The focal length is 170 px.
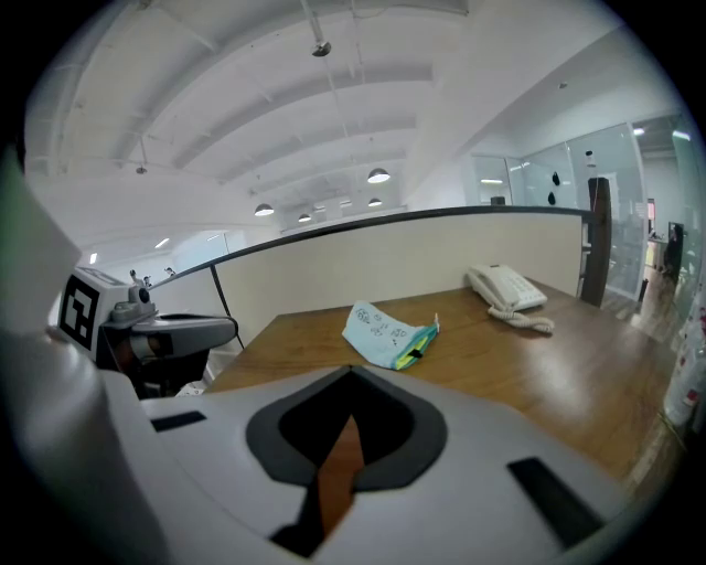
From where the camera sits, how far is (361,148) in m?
3.633

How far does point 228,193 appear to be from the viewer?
141.34 inches

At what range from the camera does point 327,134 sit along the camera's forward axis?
298.7 centimetres

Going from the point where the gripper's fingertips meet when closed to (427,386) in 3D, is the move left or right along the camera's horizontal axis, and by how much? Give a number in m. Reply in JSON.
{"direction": "right", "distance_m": 0.044}

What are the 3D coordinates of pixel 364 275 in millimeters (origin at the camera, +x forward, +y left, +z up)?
(556, -30, 28)

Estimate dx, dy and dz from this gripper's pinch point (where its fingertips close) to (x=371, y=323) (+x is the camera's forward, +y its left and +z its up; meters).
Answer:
(0.267, -0.043, -0.039)

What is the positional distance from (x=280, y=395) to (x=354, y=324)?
323 millimetres

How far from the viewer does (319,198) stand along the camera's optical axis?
16.339ft

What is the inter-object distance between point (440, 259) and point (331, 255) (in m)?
0.369

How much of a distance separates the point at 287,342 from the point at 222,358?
2.266 feet

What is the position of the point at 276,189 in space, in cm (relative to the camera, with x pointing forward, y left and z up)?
(450.7, 248.2, 296.0)

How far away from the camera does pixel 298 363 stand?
33.0cm

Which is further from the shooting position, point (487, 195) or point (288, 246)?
point (487, 195)

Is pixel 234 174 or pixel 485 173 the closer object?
pixel 485 173

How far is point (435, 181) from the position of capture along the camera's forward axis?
11.275 ft

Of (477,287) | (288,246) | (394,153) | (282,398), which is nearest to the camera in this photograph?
(282,398)

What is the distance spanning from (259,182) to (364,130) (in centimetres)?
315.2

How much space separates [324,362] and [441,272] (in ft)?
1.518

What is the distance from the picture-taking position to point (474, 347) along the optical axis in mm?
270

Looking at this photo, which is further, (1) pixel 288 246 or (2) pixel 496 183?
(2) pixel 496 183

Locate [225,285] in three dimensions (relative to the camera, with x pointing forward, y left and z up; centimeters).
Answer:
(61.1, 56.1, -0.7)

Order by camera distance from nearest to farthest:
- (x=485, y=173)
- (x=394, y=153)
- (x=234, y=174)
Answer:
(x=485, y=173)
(x=234, y=174)
(x=394, y=153)

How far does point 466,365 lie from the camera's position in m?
0.236

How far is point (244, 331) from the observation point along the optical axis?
663 millimetres

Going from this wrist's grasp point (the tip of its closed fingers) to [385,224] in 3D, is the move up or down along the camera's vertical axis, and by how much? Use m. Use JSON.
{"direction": "up", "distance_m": 0.242}

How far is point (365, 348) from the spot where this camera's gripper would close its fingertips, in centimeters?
22.9

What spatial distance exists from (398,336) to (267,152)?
185.83 inches
